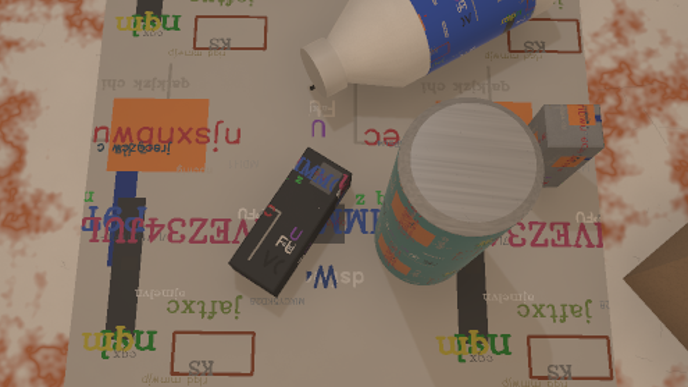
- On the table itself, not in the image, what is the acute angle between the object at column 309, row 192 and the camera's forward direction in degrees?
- Roughly 28°.
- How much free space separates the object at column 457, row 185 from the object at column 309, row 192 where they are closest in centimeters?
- Roughly 2.3 cm.
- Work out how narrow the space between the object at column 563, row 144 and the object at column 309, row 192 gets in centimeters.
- Roughly 9.1 cm.
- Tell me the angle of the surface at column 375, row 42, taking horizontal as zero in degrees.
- Roughly 40°.
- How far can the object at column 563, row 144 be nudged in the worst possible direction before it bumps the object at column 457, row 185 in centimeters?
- Roughly 3.3 cm.
